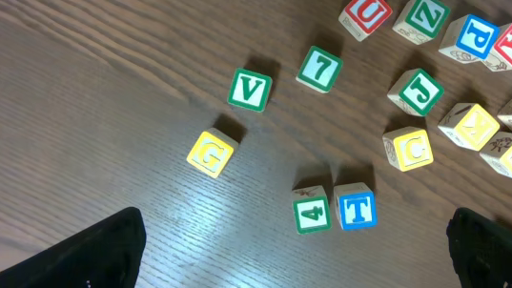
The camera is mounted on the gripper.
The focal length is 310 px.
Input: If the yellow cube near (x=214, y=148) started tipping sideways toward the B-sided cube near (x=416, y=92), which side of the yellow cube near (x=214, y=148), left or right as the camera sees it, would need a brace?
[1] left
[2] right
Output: 2
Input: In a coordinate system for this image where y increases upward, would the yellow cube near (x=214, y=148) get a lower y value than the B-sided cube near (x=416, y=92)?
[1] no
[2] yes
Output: 2
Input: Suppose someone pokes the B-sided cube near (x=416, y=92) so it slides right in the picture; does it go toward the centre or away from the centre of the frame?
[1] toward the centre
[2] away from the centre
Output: 2
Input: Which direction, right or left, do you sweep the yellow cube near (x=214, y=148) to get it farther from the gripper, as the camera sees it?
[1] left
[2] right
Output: 1
